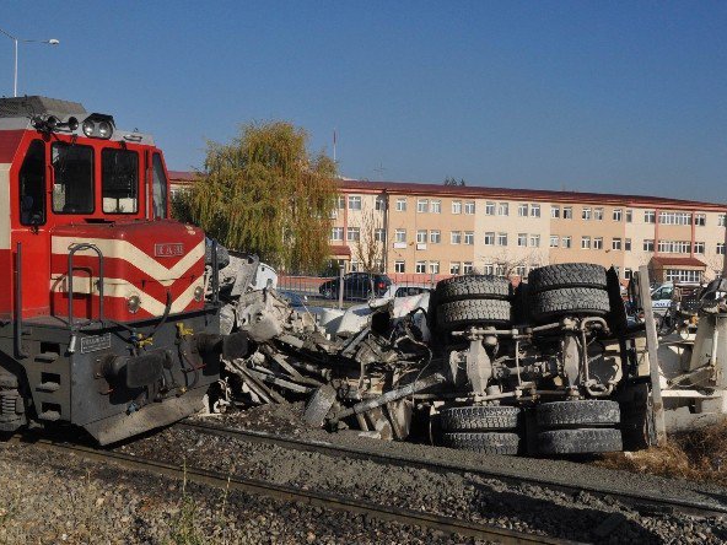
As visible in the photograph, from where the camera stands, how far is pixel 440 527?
20.6ft

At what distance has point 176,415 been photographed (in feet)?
28.8

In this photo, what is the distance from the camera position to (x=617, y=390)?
913 centimetres

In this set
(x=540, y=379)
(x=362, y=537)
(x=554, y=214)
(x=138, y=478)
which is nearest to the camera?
(x=362, y=537)

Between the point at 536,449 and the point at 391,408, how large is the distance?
6.50ft

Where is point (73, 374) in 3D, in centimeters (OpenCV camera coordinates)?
(-281, 99, 729)

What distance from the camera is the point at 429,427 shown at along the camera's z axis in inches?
382

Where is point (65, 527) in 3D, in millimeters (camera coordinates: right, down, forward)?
(-2429, 2080, 6148)

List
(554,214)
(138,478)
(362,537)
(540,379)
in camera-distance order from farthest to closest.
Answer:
1. (554,214)
2. (540,379)
3. (138,478)
4. (362,537)

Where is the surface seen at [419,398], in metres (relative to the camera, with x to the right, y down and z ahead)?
(0.74, 1.66, 9.80)

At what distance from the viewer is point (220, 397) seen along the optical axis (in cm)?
1072

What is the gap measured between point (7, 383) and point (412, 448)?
14.8 ft

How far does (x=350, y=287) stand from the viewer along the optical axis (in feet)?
62.8

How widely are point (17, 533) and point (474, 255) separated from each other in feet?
155

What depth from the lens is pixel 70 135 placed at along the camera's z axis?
8033 mm

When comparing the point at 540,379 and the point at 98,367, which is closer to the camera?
the point at 98,367

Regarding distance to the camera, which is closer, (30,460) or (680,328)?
(30,460)

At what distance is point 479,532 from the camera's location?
6.15m

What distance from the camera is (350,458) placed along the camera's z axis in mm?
8287

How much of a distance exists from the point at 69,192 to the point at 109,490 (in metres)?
3.22

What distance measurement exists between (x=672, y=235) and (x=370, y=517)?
172 feet

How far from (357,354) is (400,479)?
3.04 m

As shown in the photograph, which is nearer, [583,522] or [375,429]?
[583,522]
